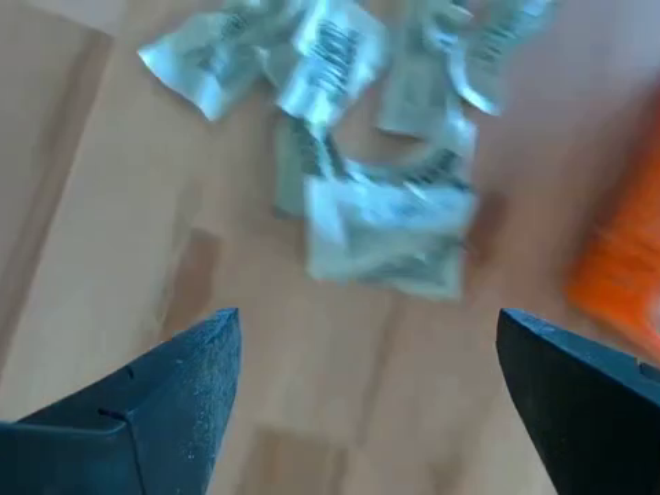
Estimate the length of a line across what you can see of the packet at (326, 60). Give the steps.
Physical span ≈ 3.1 cm
Edge pixels: (295, 45), (370, 82)
Span in the image = √((370 - 295)² + (82 - 45)²) = 84 px
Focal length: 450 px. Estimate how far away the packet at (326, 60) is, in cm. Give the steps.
Depth = focal length × physical span / span in the image = 450 × 3.1 / 84 = 16.6 cm
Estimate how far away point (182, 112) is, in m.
0.158
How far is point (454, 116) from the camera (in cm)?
17.4
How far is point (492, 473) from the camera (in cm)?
18.7
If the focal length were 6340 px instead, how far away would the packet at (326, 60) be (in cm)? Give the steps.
Depth = focal length × physical span / span in the image = 6340 × 3.1 / 84 = 234.0 cm
